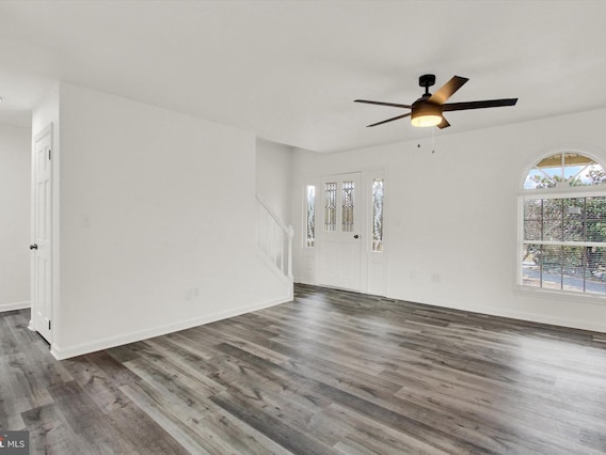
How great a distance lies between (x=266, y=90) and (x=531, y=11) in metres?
2.21

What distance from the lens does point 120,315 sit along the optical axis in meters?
3.51

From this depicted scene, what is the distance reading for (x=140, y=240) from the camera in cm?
369

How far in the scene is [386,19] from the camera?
2228 mm

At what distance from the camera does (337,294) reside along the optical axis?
6.11 m

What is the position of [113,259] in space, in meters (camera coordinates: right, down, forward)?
(-1.98, 0.33, 3.47)

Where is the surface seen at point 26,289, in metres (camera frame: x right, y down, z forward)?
(-4.04, 0.91, 4.83)

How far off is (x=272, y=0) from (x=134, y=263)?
114 inches

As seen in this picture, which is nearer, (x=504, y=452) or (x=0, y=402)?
(x=504, y=452)

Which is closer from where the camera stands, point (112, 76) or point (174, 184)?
point (112, 76)

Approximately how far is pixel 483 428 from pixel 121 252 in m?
3.52

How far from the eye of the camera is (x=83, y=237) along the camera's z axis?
10.7ft

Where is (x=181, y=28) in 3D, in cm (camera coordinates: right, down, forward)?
(-84, -138, 232)

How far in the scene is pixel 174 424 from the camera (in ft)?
6.98

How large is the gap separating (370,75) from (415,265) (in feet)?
11.3

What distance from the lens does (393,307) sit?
17.2 ft

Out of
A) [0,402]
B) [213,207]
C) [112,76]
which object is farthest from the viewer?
[213,207]

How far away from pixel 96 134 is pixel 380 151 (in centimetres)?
433

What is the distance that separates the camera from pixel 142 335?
144 inches

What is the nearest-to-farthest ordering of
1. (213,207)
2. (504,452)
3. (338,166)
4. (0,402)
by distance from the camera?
(504,452)
(0,402)
(213,207)
(338,166)

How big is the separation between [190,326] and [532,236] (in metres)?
4.67

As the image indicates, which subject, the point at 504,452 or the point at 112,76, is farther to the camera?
the point at 112,76

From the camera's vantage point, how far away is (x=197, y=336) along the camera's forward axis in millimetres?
3772
